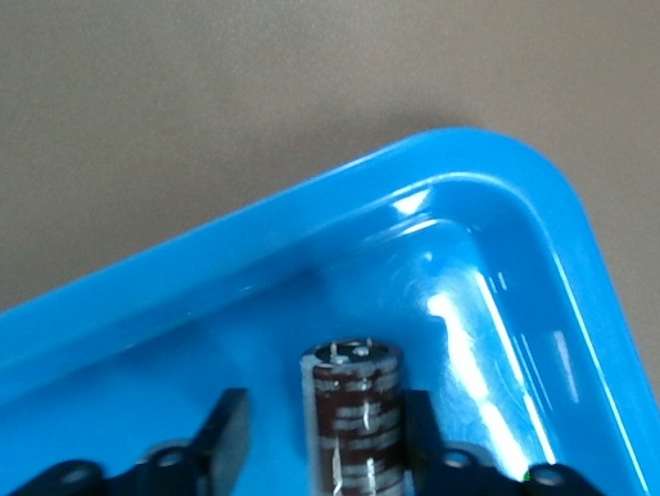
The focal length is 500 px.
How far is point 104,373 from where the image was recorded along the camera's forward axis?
6.28 inches

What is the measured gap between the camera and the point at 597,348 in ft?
0.418

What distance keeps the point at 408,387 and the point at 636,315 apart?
8.0cm

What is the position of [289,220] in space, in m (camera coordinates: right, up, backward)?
(-0.010, 0.007, -0.127)

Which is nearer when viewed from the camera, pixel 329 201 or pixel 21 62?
pixel 329 201

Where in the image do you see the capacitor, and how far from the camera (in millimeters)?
(324, 425), 133 millimeters

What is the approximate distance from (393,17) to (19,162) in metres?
0.125

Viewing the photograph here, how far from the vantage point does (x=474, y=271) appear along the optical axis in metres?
0.156

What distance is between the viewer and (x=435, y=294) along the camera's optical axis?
156 millimetres

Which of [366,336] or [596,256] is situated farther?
[366,336]

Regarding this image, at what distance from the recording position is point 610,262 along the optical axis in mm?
158

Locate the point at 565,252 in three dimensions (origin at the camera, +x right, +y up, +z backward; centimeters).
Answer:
(6.1, -0.1, -12.5)

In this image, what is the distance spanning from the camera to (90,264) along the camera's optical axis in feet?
0.531

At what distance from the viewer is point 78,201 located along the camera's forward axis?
0.160m

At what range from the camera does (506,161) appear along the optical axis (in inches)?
4.85

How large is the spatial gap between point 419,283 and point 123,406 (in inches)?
3.98

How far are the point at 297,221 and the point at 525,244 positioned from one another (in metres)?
0.063
